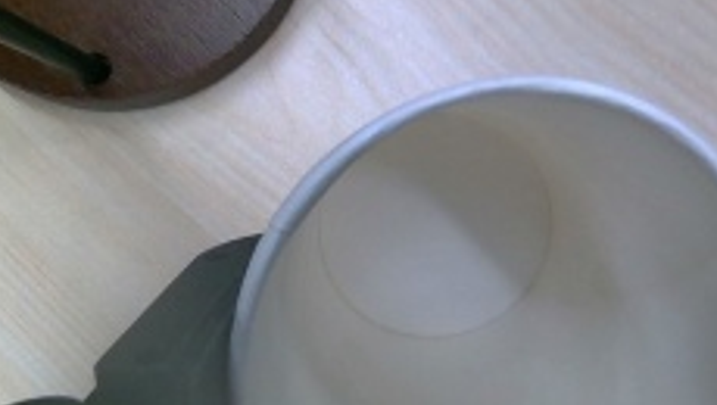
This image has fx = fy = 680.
The cup near (x=506, y=316) appears at a camera distance of 6 inches.
From the lens, the spot at (x=191, y=119) is about 8 inches away.
In this image, the depth of the spot at (x=469, y=350) is roughly 6 inches.
When the spot at (x=640, y=281) and the spot at (x=104, y=95) are compared by distance to the camera, the closer is the spot at (x=640, y=281).
Relative to the camera, the spot at (x=126, y=387) sits at a depth of 3 inches.
Seen from the camera, the spot at (x=129, y=313) lies at a depth of 7 inches.
The camera sees the spot at (x=207, y=26) at a depth of 7 inches.
